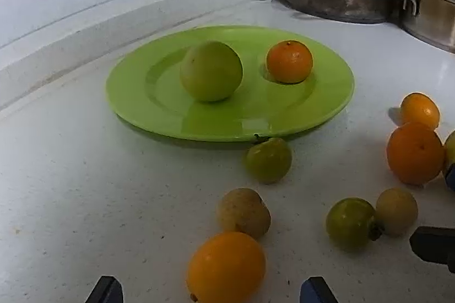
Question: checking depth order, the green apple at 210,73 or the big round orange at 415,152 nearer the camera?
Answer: the big round orange

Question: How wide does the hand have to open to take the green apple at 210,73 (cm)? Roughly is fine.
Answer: 5 centimeters

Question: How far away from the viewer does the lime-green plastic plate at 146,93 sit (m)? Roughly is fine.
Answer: 0.28 meters

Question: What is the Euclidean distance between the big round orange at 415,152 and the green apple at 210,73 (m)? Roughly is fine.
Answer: 0.16 meters

